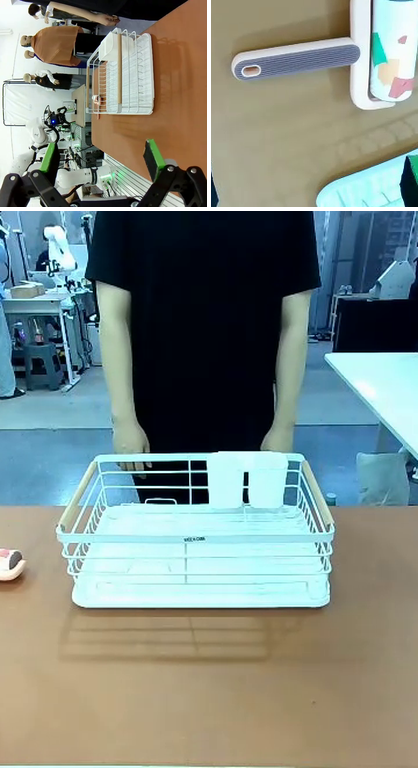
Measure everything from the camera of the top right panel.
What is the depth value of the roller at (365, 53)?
Close to 30.7 cm.
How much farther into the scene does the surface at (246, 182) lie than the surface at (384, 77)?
6.6 cm behind.
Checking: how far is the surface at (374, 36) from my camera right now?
Estimated at 29.4 cm.
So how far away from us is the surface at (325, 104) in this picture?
34.7 cm from the camera.
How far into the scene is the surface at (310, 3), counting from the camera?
About 28.3 cm from the camera.
